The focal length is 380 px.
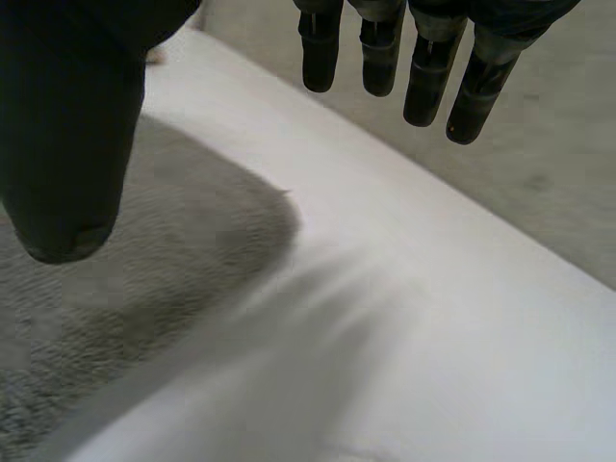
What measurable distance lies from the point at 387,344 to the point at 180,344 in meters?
0.13

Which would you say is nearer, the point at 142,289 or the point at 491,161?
the point at 142,289

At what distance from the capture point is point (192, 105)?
46.1cm

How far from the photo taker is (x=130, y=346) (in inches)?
7.04

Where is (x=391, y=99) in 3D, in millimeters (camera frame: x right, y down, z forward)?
(149, -222, 653)

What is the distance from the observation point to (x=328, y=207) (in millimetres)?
379

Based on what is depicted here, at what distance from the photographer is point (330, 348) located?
228 mm

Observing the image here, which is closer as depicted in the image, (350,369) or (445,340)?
(350,369)

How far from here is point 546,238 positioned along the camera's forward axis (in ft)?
1.84

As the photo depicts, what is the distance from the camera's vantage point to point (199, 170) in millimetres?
335

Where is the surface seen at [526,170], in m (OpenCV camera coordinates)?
(0.328, -0.085, 0.558)

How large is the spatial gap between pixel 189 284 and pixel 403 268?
19.5 centimetres

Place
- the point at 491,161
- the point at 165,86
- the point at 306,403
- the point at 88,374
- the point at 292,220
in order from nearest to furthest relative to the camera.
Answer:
the point at 88,374 → the point at 306,403 → the point at 292,220 → the point at 165,86 → the point at 491,161

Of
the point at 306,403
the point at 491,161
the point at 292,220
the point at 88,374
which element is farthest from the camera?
the point at 491,161

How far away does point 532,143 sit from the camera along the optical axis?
0.55m

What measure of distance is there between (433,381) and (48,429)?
0.668 ft

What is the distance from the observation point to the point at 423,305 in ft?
0.99

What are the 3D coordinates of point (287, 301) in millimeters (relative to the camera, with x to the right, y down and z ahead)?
(-11, 48, 246)

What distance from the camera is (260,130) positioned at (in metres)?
0.48

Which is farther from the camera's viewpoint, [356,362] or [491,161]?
[491,161]

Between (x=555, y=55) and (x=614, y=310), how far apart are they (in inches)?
13.40

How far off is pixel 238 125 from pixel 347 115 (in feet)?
1.00

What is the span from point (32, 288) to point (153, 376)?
7.3 centimetres
